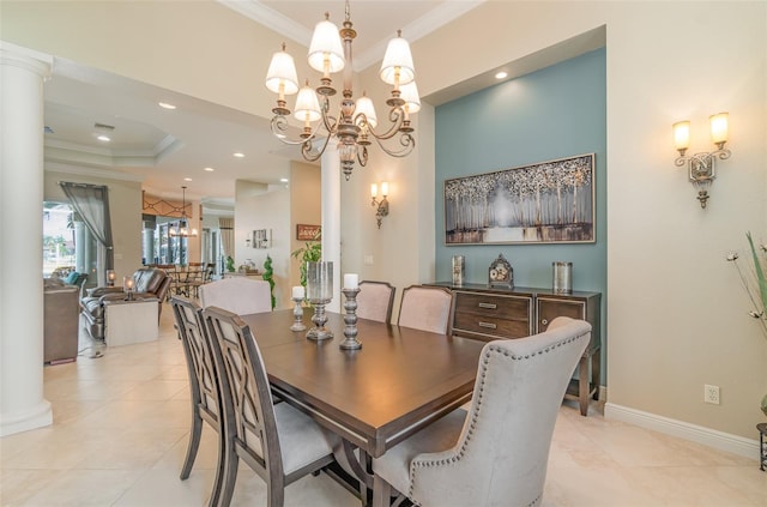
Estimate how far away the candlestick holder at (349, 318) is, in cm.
182.7
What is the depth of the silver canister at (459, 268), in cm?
354.7
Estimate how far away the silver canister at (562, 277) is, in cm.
286.9
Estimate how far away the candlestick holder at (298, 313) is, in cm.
229.3
